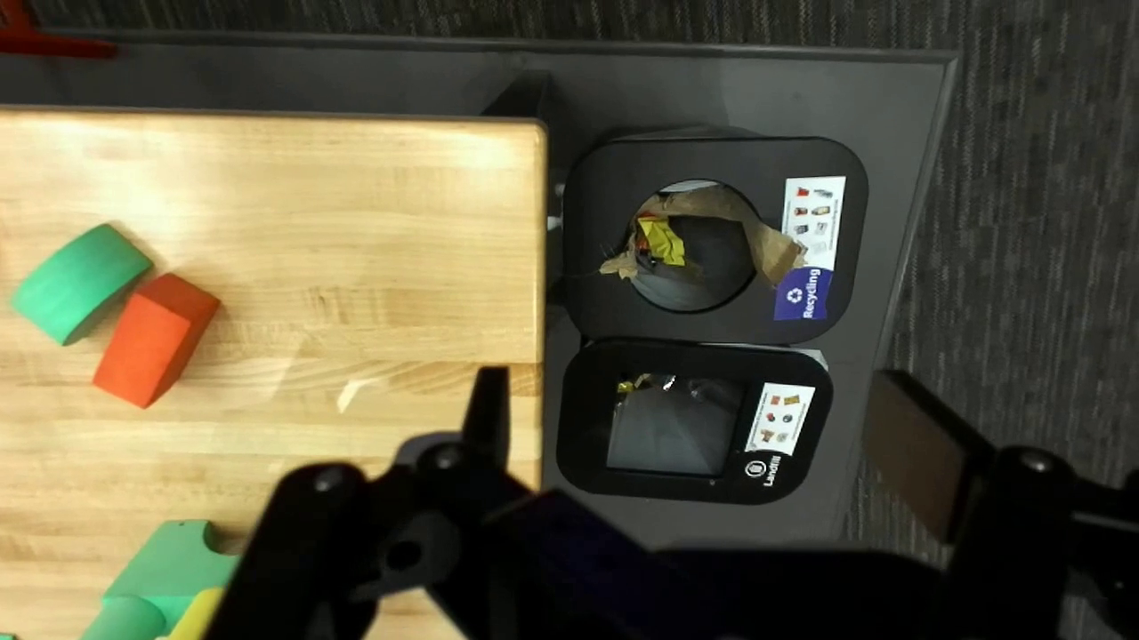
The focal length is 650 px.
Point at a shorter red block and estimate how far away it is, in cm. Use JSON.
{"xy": [156, 338], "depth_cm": 39.1}
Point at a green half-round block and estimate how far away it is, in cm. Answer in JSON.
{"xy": [83, 284], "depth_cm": 38.2}
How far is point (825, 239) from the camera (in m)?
0.885
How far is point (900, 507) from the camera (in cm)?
171.4
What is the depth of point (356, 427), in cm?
45.4
